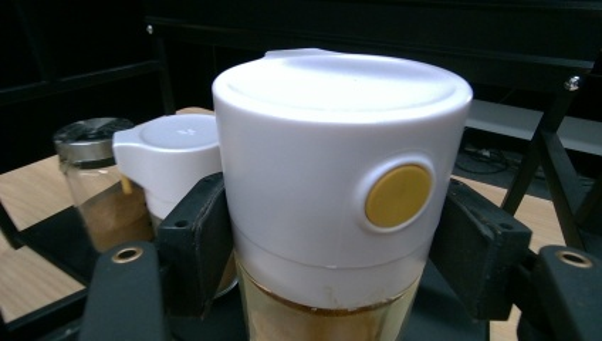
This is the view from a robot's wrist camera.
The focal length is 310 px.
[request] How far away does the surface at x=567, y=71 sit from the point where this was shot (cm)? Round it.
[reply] 16
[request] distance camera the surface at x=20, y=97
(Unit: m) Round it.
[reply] 0.22
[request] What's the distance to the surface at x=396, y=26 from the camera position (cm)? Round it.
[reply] 19
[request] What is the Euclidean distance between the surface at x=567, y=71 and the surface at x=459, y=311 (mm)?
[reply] 158
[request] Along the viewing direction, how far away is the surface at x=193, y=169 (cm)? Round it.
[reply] 15
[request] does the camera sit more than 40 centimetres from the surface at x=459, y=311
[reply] No.
